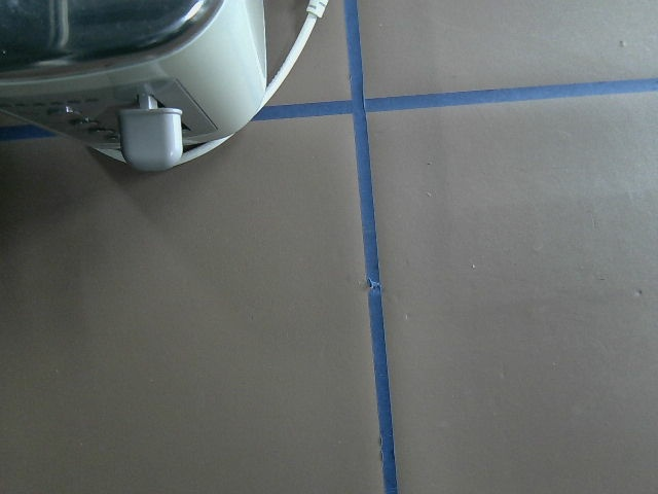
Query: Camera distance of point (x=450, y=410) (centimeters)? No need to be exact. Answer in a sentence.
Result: Along the camera's viewing axis, point (x=450, y=410) is 36 centimeters out.
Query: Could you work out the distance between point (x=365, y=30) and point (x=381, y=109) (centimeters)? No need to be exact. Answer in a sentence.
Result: Measured in 3D, the distance from point (x=365, y=30) to point (x=381, y=109) is 6 centimeters.
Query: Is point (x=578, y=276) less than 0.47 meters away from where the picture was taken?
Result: yes
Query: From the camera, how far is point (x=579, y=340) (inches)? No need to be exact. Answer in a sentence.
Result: Point (x=579, y=340) has a depth from the camera of 14 inches.
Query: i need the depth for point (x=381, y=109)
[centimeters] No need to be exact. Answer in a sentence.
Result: In camera coordinates, point (x=381, y=109) has a depth of 35 centimeters.
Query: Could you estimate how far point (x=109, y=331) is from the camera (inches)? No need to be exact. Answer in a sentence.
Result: Along the camera's viewing axis, point (x=109, y=331) is 14 inches out.
